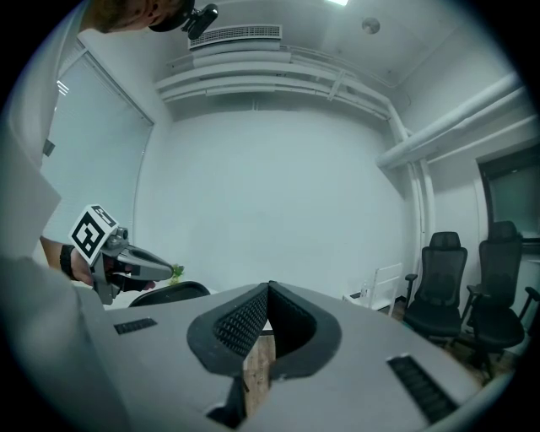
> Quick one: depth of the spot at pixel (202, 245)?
The camera is 115.9 centimetres from the spot at pixel (202, 245).
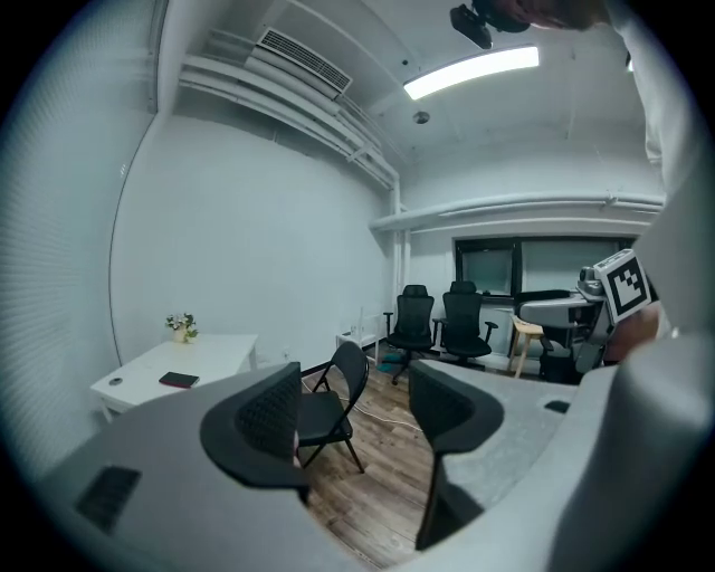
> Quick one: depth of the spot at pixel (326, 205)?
The camera is 199.9 centimetres from the spot at pixel (326, 205).
